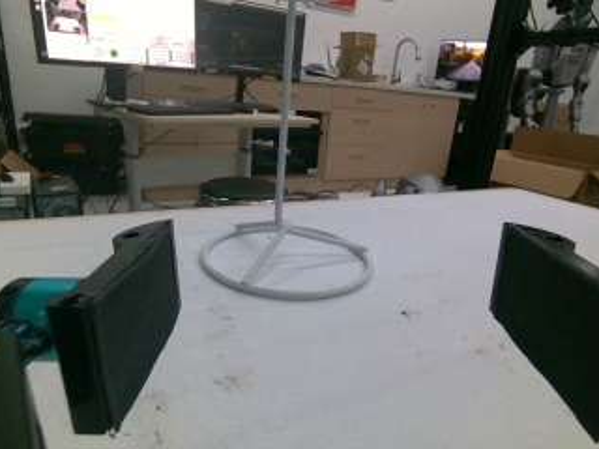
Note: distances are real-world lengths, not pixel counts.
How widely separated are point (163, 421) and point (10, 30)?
309.7 cm

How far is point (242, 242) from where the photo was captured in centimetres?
37.0

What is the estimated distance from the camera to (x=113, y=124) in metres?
2.360

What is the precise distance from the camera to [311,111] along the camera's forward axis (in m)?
2.563

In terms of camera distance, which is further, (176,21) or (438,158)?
(438,158)

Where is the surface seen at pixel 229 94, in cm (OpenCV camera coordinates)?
(-44.2, -81.9, 255.2)

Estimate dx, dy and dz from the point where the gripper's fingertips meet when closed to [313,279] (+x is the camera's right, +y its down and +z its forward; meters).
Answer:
(0.002, 0.034, 0.196)

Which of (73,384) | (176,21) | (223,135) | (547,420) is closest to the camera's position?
(73,384)

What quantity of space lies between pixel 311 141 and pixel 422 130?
0.937 m

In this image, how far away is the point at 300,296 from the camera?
0.913 ft

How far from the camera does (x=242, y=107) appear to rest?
1828 millimetres

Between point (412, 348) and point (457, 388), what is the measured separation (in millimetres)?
35

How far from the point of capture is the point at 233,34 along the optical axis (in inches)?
72.40

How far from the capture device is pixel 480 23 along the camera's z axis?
3.513 meters

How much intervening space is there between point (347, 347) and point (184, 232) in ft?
0.692

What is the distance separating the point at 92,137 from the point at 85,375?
2643mm

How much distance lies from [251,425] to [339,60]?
304.6 cm

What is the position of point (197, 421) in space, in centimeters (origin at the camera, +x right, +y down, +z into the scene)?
(-4.3, 8.4, 17.2)

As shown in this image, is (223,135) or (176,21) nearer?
(176,21)

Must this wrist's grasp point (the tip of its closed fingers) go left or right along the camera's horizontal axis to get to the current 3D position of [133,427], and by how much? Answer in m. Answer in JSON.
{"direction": "left", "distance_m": 0.077}

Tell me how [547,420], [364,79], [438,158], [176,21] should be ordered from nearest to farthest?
[547,420] < [176,21] < [364,79] < [438,158]

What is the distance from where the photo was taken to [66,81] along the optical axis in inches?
104.32

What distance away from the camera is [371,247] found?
382 mm

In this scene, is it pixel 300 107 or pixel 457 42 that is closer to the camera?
pixel 300 107

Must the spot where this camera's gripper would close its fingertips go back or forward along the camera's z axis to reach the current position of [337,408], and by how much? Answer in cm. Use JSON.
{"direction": "forward", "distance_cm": 7.3}

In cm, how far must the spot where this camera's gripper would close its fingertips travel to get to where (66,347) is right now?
6.9

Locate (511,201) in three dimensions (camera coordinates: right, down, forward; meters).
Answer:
(0.323, -0.036, 0.618)
